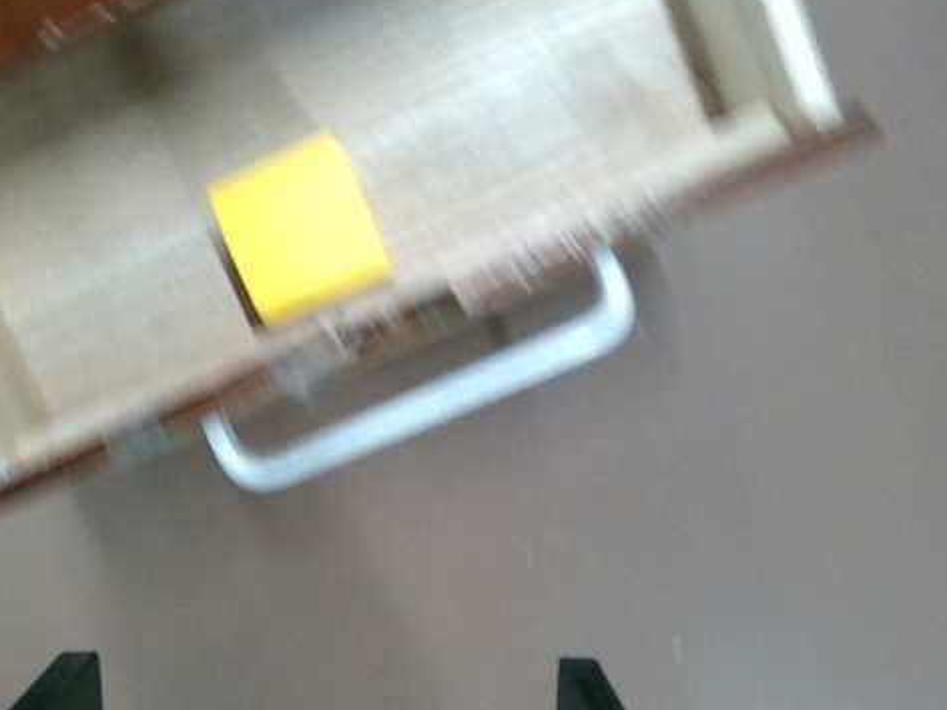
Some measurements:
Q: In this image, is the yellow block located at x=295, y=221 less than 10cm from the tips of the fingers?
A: no
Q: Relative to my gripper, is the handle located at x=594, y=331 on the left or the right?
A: right
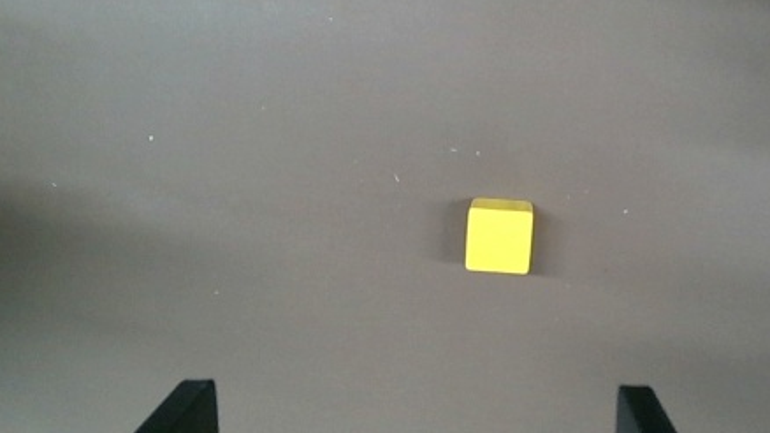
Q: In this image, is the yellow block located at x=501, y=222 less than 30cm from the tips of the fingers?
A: no
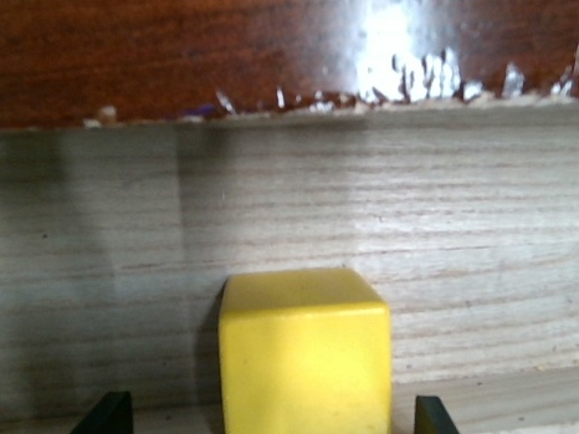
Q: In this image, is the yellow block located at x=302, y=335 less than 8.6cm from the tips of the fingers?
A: yes
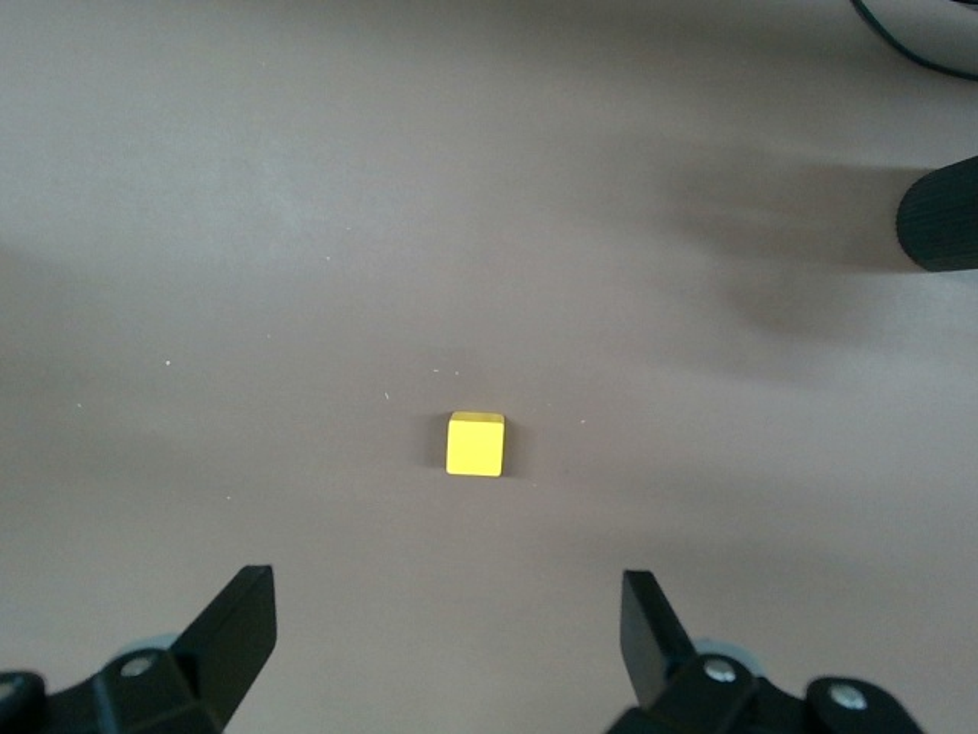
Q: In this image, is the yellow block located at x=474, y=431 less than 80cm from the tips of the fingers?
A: yes
